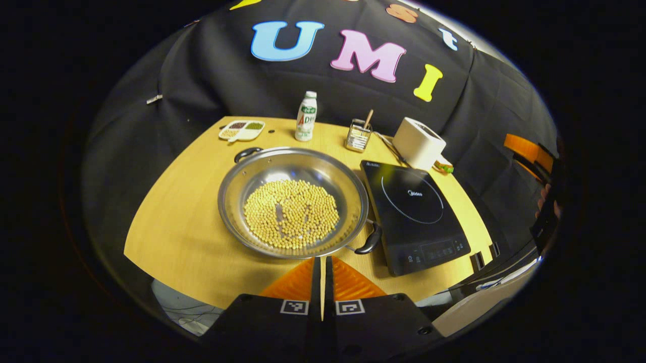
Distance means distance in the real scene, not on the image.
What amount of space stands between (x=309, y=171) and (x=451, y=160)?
49.81 inches

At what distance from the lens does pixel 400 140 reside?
2.151 feet

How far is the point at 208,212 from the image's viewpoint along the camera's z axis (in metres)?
0.284

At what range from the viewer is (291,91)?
68.3cm

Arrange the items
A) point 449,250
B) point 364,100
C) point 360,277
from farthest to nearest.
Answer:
point 364,100 → point 449,250 → point 360,277

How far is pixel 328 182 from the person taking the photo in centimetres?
39.0

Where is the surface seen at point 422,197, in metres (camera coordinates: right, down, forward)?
(0.265, 0.034, 0.374)

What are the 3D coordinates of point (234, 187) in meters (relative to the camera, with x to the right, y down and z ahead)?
(-0.172, 0.003, 0.284)

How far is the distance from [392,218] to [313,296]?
27.2 cm

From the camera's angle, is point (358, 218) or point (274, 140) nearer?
point (358, 218)

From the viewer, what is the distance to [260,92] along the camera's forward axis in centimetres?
65.1

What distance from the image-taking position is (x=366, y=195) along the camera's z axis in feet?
1.046

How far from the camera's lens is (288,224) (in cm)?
30.2

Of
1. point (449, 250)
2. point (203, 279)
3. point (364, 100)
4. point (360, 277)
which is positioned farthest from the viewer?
point (364, 100)

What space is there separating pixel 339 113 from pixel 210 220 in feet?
2.725

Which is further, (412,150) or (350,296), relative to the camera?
(412,150)

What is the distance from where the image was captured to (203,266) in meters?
0.194

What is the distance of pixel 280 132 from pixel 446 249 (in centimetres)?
69.7

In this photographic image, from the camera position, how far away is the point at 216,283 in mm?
180

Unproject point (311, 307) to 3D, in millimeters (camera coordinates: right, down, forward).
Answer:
(-6, 75, 64)

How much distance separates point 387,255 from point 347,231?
0.089 metres

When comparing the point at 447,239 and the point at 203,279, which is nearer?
the point at 203,279

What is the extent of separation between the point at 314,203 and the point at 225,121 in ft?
2.150
